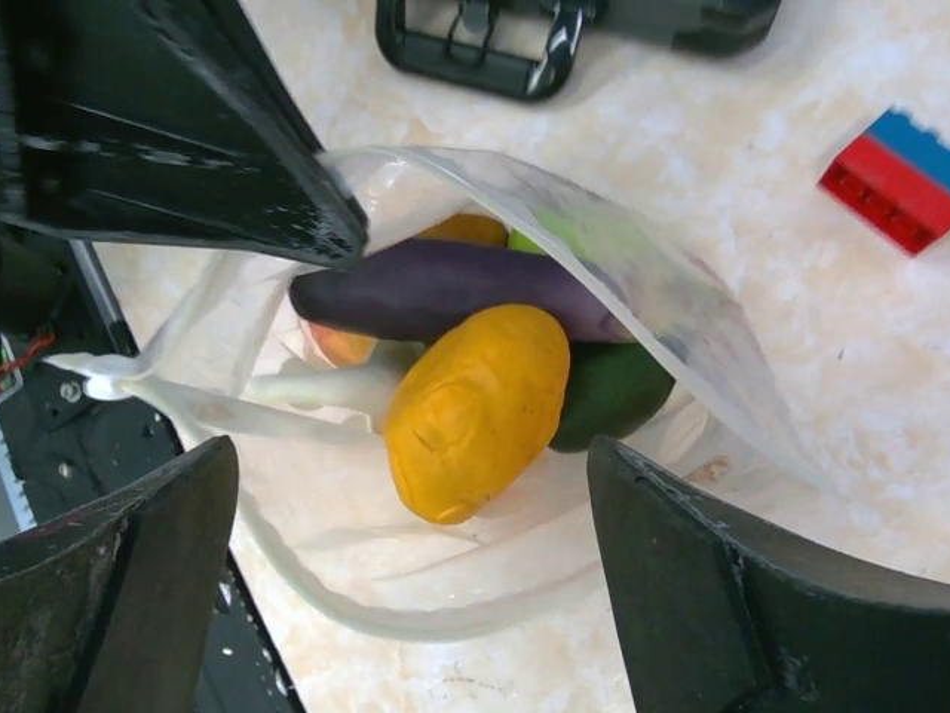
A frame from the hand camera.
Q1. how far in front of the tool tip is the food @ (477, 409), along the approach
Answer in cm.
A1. approx. 5.6 centimeters

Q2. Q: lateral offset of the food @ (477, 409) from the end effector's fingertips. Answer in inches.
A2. 0.8 inches to the right

